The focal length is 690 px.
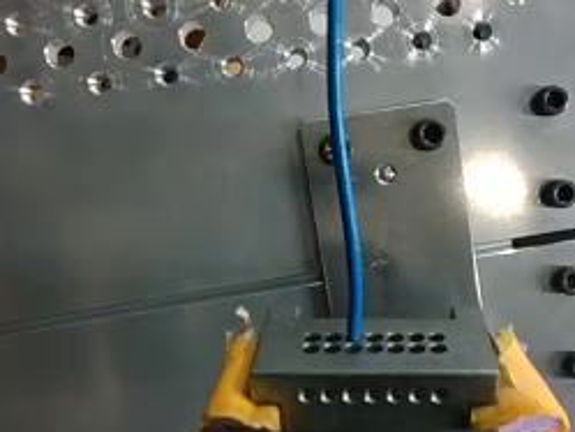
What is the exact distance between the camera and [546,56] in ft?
0.74

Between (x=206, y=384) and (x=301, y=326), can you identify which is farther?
(x=206, y=384)

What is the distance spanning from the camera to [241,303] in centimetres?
22.7

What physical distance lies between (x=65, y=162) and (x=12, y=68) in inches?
1.23

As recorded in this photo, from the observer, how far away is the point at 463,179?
0.22 metres

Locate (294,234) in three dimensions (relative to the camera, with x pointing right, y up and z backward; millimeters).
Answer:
(2, -6, -226)

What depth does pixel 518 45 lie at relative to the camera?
22.4 centimetres

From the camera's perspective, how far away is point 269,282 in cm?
22.7

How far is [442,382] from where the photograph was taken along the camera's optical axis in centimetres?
11.2

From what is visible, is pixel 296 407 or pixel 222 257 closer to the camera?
pixel 296 407

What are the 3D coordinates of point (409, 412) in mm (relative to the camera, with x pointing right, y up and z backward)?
(21, -33, -114)

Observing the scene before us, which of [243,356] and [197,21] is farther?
[197,21]

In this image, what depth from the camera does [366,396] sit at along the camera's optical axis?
0.375 feet

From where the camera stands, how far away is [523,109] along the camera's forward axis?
225 mm

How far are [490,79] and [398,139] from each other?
0.122ft

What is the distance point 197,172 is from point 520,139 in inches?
4.16

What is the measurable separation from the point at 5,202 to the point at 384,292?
0.394 feet

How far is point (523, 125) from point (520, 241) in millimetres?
38

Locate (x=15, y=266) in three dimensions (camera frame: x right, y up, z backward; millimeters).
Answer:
(-83, -16, -225)

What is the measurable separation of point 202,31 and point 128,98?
31mm

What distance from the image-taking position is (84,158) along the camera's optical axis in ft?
0.73
